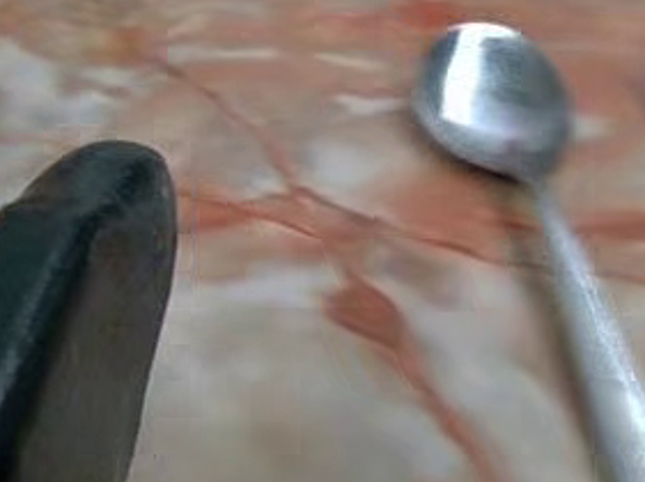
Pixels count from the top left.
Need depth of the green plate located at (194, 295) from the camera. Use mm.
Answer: Not visible
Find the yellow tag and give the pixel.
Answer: No yellow tag in view
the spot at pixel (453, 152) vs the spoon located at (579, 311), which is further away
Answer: spot at pixel (453, 152)
